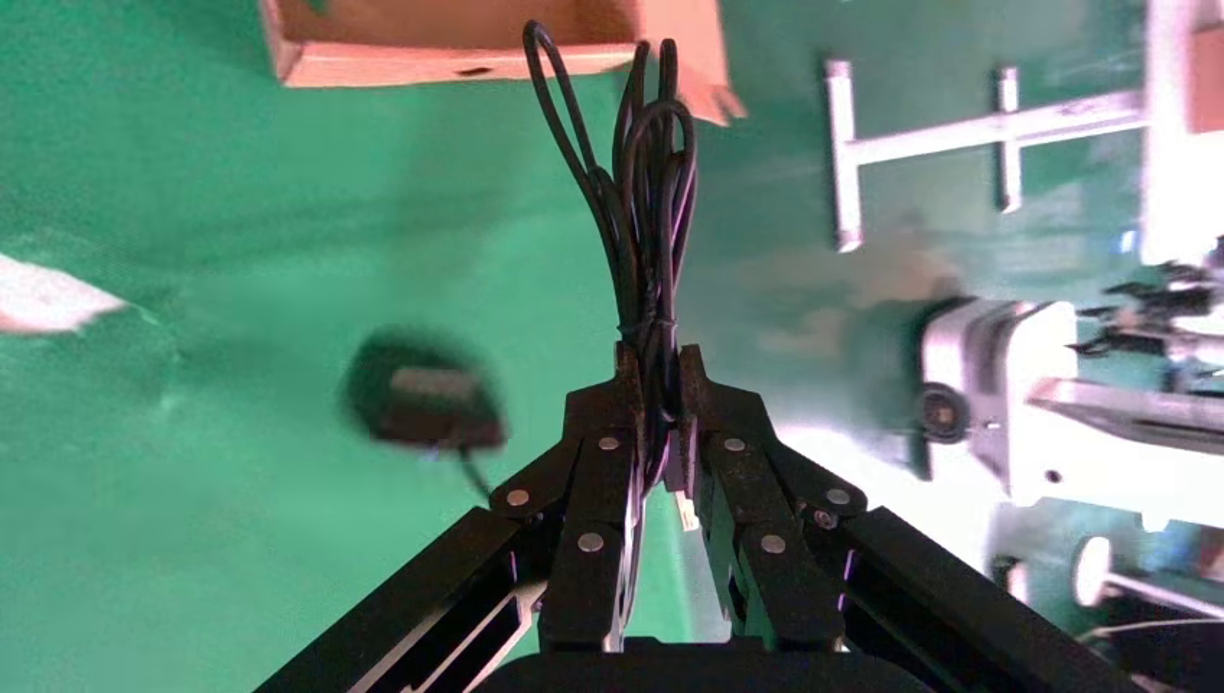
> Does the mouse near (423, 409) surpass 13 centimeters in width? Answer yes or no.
No
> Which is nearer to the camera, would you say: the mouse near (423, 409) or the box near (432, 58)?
box
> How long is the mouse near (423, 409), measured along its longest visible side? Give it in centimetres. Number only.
9.0
